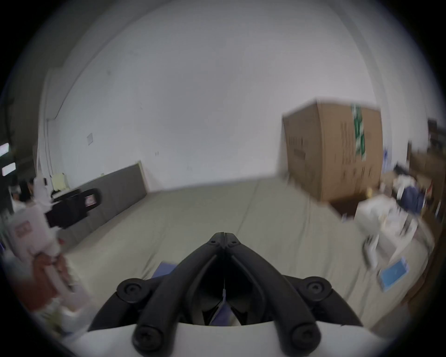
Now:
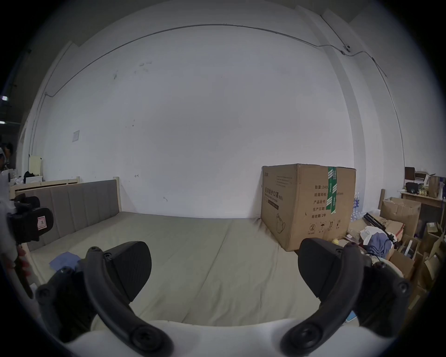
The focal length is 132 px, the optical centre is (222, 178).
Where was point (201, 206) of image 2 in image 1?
[226, 168]
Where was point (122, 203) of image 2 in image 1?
[149, 184]
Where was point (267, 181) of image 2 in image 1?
[289, 130]
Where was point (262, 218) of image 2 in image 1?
[290, 171]
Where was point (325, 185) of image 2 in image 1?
[350, 124]
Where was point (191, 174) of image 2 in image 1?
[209, 138]
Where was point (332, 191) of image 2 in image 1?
[360, 133]
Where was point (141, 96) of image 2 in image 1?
[141, 80]
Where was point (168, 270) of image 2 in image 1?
[197, 235]
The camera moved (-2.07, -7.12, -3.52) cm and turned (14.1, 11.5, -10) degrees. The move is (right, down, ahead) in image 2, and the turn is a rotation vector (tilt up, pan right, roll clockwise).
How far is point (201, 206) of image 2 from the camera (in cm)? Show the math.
In image 1: (226, 168)
Lens distortion: small
Corrected for the turn = (226, 168) rotated by (-14.1, -11.5, 10) degrees = (198, 199)
Parallax in y = 199 − 206 = -7 px, too small to triangulate
Estimated depth ≈ 122.2 cm
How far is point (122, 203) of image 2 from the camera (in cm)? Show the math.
In image 1: (149, 184)
Lens distortion: too large to triangulate
Estimated depth ≈ 119.1 cm
